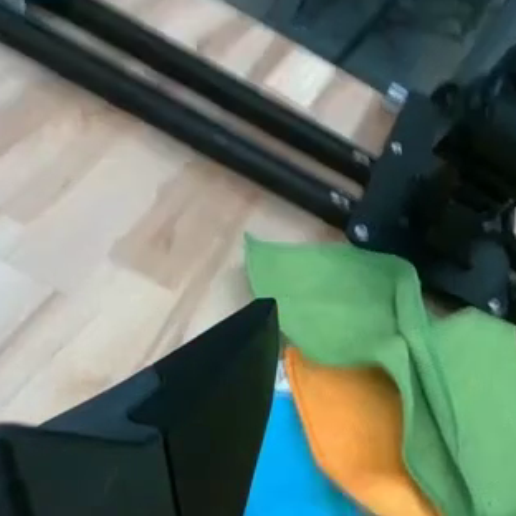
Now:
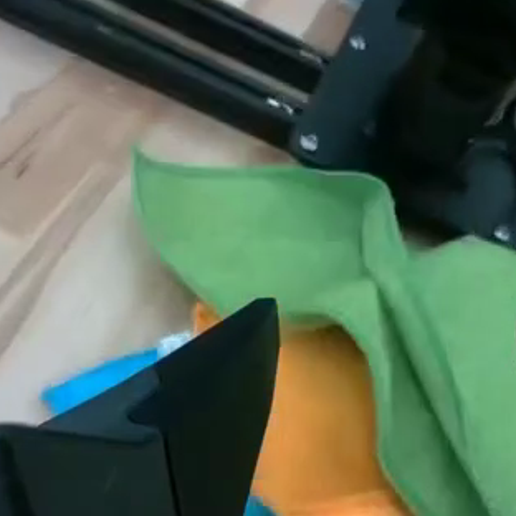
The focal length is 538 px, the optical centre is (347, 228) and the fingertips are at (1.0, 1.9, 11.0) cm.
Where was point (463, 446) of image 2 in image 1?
[457, 455]
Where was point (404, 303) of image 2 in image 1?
[424, 356]
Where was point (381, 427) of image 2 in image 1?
[405, 440]
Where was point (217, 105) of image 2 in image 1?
[296, 195]
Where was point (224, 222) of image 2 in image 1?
[303, 287]
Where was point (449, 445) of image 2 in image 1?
[448, 453]
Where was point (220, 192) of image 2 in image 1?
[301, 266]
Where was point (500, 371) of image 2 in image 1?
[483, 403]
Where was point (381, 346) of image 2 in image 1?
[409, 386]
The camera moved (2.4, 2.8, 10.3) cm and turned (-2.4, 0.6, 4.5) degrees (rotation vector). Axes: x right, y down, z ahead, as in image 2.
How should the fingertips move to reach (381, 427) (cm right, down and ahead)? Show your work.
Match in image 1: (405, 440)
Lens distortion: small
With the camera's turn undone = (405, 440) rotated by (2.4, -0.6, -4.5) degrees = (414, 409)
Parallax in x = 414 − 381 = 33 px
Pixels from centre = 414 − 347 = 67 px
Depth = (focal length × move right − pixels from centre × move ahead) / parallax = (538 × 2.4 − 67 × 10.3) / 33 = (1291.2 − 690.1) / 33 = 601.1 / 33 = 18.2 cm
Right of the camera = (x − centre x) × depth / focal length = (381 − 347) × 18.2 / 538 = 1.2 cm
Down from the camera = (y − centre y) × depth / focal length = (427 − 228) × 18.2 / 538 = 6.7 cm
From the fingertips = (right, down, depth) − fingertips = (1.2, 6.7, 18.2) − (1.0, 1.9, 11.0) = (0.2, 4.8, 7.2) cm
Would the fingertips close on that exact spot? no
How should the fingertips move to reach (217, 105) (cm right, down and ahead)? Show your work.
Match in image 1: (296, 195)
Lens distortion: small
With the camera's turn undone = (296, 195) rotated by (2.4, -0.6, -4.5) degrees = (287, 177)
Parallax in y = 177 − 105 = 72 px
Pixels from centre = 177 − 228 = -51 px
Depth = (focal length × move down − pixels from centre × move ahead) / parallax = (538 × 2.8 − (-51) × 10.3) / 72 = (1506.4 − (-525.3)) / 72 = 2031.7 / 72 = 28.2 cm
Right of the camera = (x − centre x) × depth / focal length = (217 − 347) × 28.2 / 538 = -6.8 cm
Down from the camera = (y − centre y) × depth / focal length = (105 − 228) × 28.2 / 538 = -6.4 cm
From the fingertips = (right, down, depth) − fingertips = (-6.8, -6.4, 28.2) − (1.0, 1.9, 11.0) = (-7.8, -8.3, 17.2) cm
Would the fingertips close on that exact spot? no
